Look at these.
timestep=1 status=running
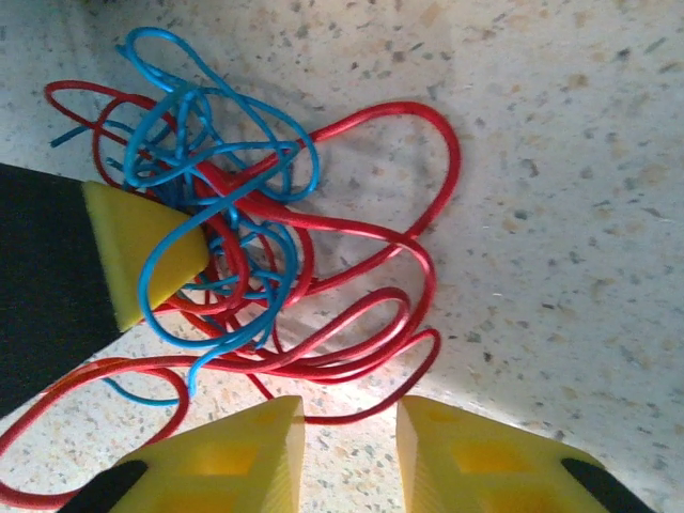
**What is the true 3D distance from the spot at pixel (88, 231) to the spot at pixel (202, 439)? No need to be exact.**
5 centimeters

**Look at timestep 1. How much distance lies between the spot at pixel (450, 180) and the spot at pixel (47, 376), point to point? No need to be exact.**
10 centimeters

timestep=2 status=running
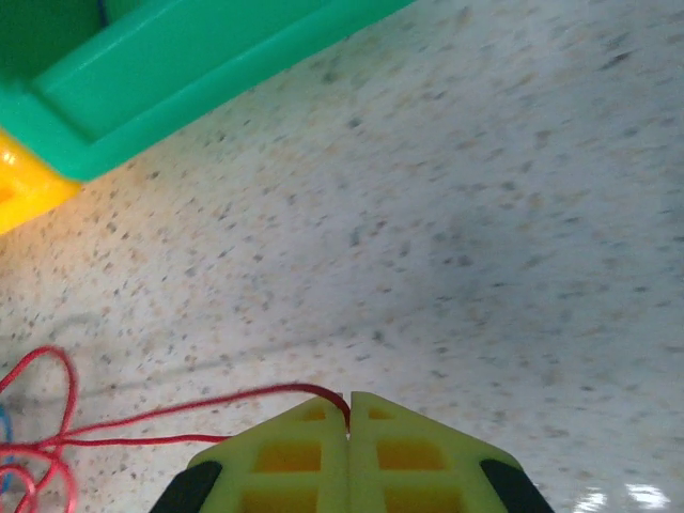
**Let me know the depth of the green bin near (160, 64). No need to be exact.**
11 centimeters

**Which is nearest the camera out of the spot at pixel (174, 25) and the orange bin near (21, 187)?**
the spot at pixel (174, 25)

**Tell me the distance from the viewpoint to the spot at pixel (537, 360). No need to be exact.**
12 centimeters

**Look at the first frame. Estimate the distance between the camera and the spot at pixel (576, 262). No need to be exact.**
9 centimeters

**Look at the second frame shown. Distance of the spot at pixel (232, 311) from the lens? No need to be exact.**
15 centimeters

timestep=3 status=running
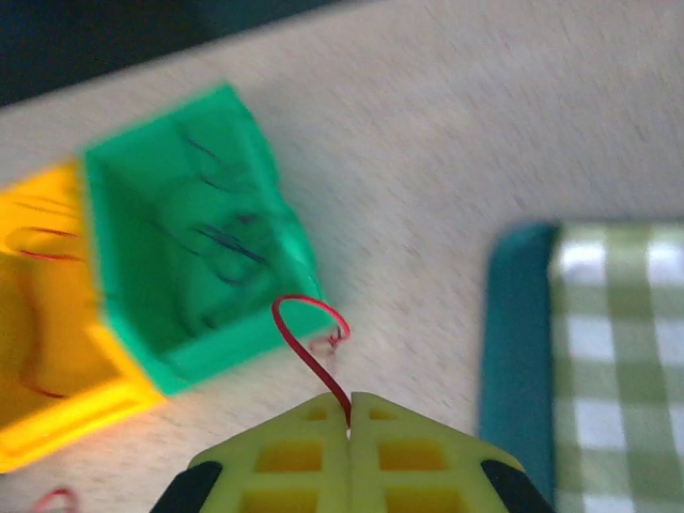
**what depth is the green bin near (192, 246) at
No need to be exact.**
33 centimeters

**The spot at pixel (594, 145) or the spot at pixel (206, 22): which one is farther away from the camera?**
the spot at pixel (206, 22)

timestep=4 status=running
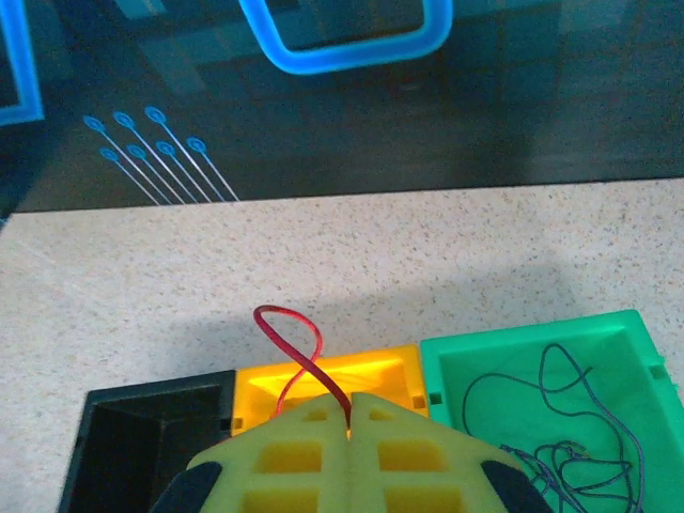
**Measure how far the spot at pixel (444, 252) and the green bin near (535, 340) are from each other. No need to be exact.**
14 centimeters

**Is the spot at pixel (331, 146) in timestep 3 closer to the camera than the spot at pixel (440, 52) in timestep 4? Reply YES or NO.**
NO

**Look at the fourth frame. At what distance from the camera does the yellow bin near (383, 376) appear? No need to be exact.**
27 centimeters

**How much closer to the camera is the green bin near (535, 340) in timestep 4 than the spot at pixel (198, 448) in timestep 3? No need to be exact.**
5 centimeters

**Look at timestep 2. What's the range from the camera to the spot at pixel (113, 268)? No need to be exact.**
16 centimeters

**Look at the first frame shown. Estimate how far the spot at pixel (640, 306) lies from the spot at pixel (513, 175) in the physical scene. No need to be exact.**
4 centimeters

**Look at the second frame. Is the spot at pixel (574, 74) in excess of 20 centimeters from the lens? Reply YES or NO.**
NO

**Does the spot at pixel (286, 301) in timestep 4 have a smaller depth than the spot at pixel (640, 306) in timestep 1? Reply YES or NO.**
NO

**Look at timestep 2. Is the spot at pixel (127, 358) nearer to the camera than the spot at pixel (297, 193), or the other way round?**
the spot at pixel (297, 193)

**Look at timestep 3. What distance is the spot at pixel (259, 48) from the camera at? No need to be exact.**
42 centimeters

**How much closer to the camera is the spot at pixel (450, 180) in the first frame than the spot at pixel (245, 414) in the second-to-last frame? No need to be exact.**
18 centimeters

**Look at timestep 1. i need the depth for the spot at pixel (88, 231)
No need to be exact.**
9 centimeters

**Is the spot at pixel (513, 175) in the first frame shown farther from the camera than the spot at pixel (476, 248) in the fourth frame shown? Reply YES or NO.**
NO

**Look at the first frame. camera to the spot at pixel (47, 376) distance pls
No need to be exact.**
8 centimeters

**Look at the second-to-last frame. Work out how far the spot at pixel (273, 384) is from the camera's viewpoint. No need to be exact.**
29 centimeters

